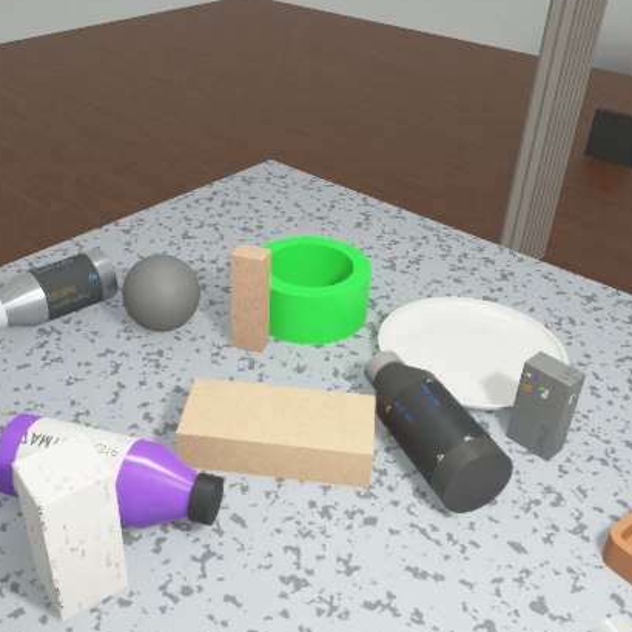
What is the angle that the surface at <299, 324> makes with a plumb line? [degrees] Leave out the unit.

0

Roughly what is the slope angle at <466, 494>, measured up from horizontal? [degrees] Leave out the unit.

90

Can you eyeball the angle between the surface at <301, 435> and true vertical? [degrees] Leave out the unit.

90

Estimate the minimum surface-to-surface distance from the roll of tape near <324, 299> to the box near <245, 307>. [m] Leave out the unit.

0.008

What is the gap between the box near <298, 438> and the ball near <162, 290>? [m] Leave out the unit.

0.086

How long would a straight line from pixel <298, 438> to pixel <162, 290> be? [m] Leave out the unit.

0.185

